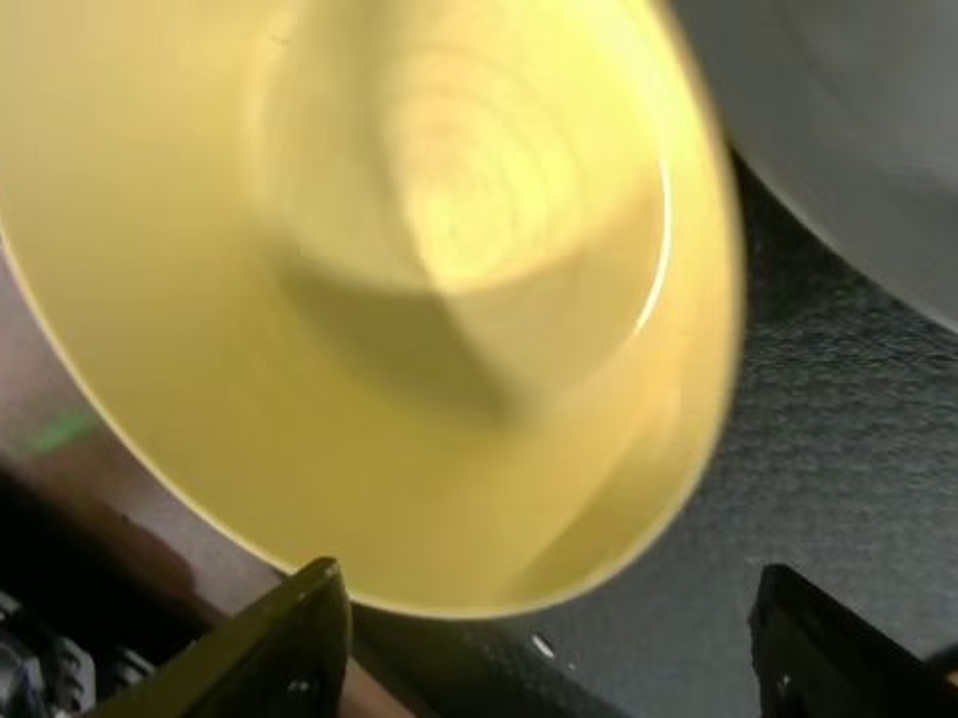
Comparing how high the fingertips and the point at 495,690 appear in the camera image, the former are higher.
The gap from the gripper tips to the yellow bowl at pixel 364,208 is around 3 inches.
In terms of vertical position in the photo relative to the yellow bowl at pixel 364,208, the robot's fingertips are further down.
